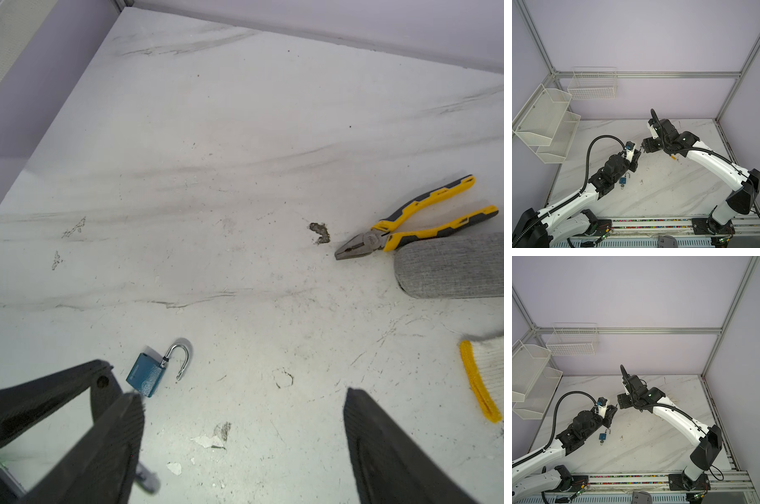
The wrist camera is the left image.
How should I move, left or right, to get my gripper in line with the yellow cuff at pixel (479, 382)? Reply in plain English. Aligning the TCP with the yellow cuff at pixel (479, 382) requires a shift to the right.
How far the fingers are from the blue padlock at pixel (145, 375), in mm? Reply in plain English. Measured at the fingertips, my distance to the blue padlock at pixel (145, 375) is 291 mm.
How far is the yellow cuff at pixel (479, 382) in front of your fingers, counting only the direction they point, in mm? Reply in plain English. Counting only the direction the gripper points, the yellow cuff at pixel (479, 382) is ahead of the jaw tips by 124 mm.
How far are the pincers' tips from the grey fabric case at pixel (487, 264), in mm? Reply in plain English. The separation between the fingertips and the grey fabric case at pixel (487, 264) measures 305 mm.
